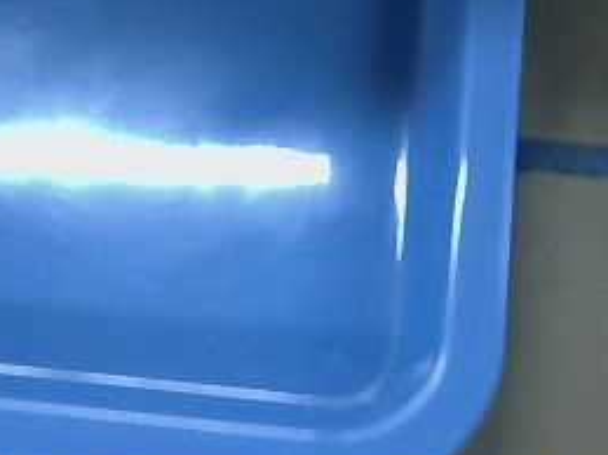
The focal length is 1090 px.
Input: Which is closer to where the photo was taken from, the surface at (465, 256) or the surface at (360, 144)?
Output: the surface at (465, 256)
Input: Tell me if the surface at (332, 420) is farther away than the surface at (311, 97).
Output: no
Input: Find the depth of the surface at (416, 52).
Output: ~0.298 m
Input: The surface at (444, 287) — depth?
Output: ~0.243 m
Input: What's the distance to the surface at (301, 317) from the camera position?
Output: ~0.274 m
